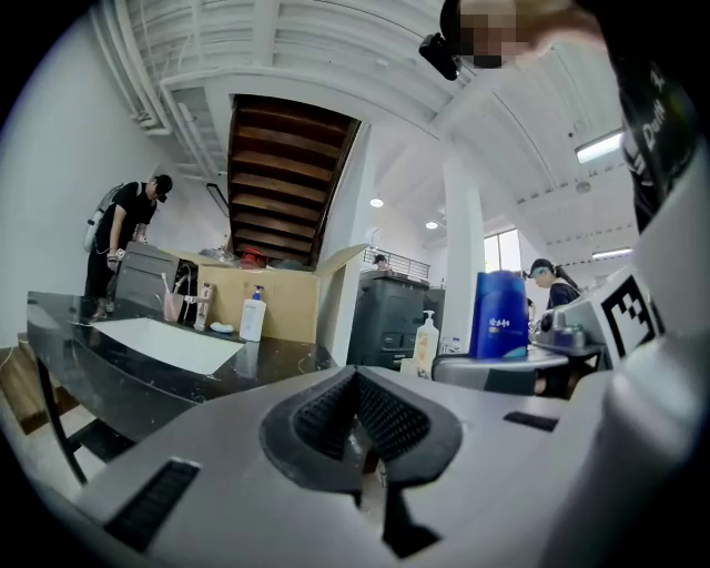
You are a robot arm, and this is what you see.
Query: dist the bottle at x=503, y=315 to point x=447, y=318? In m, please.
Result: about 1.27 m
Query: How far apart are point x=264, y=151 and point x=433, y=191 in real space, point to point? In m, please.
Result: about 2.28 m
Query: Estimate the true distance between point x=307, y=148 and point x=460, y=271. In m, please.
Result: about 1.91 m
Query: What's the depth to the bottle at x=503, y=315? In m, please.
Result: about 0.12 m
Query: Depth of point x=307, y=148 from the viewer? In m, please.
Result: about 1.47 m
Query: Where along the depth axis is point x=312, y=318, counting from the camera? In m, please.
Result: about 0.67 m
Query: If you measured from the camera, would point x=457, y=179 or point x=433, y=191 be closer?
Result: point x=457, y=179
Query: How far away from the viewer does point x=264, y=151 sit? In m, please.
Result: about 1.49 m
